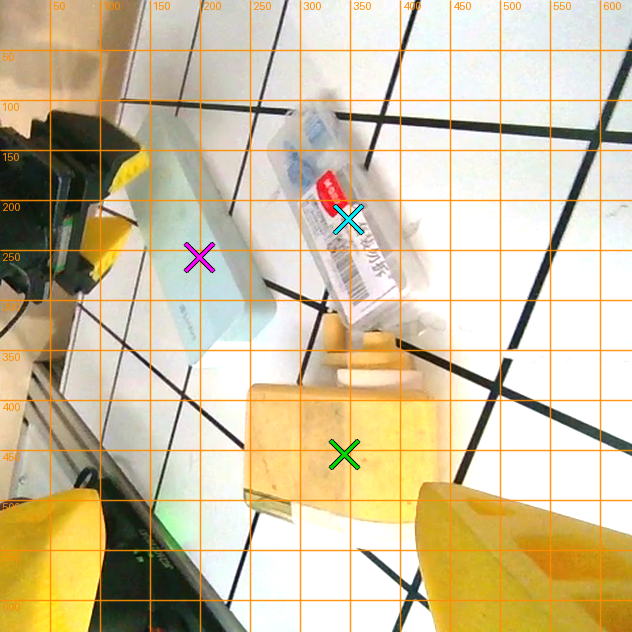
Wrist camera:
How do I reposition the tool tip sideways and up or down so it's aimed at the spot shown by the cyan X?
47 millimeters right, 5 millimeters up
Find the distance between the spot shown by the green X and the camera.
Roughly 206 millimeters
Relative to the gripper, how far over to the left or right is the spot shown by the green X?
37 millimeters right
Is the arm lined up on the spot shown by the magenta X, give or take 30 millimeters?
No
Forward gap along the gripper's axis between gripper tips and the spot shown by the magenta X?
Roughly 242 millimeters
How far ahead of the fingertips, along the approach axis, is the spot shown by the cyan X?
Roughly 176 millimeters
